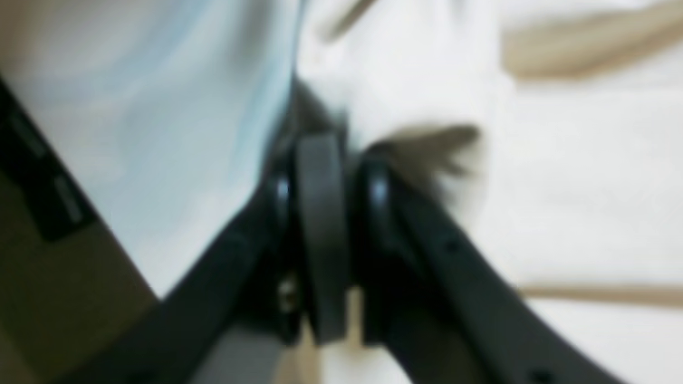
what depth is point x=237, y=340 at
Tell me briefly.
Roughly 7.3 cm from the viewpoint.

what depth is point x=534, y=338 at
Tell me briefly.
Roughly 6.3 cm from the viewpoint.

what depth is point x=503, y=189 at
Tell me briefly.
Roughly 15.9 cm from the viewpoint.

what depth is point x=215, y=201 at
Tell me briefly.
Roughly 17.1 cm from the viewpoint.

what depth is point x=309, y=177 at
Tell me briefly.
Roughly 10.1 cm from the viewpoint.

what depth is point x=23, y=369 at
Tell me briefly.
Roughly 106.6 cm from the viewpoint.

